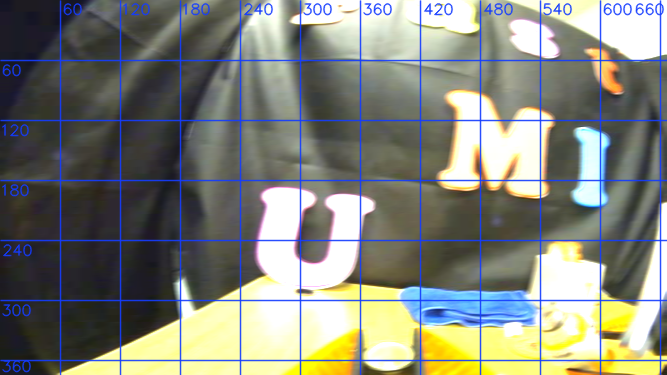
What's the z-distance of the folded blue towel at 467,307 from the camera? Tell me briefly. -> Around 47.7 cm.
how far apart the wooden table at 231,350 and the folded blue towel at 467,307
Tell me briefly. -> 47.9 cm or so.
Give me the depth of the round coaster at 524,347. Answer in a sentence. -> The depth is 29.2 cm.
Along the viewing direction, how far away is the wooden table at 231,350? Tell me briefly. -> 29.6 cm or so.
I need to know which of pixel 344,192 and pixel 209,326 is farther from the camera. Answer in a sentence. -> That's pixel 344,192.
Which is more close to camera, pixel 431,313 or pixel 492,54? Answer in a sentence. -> Pretty sure it's pixel 431,313.
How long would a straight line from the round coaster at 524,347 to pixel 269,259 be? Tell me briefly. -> About 63.2 cm apart.
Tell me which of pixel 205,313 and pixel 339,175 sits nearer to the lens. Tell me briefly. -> Should be pixel 205,313.
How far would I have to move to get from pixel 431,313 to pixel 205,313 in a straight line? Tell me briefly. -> Somewhere around 44.6 cm.
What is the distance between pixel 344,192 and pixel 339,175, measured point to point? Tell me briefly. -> approx 5.3 cm
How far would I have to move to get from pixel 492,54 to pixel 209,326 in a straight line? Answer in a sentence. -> They're about 111.0 cm apart.
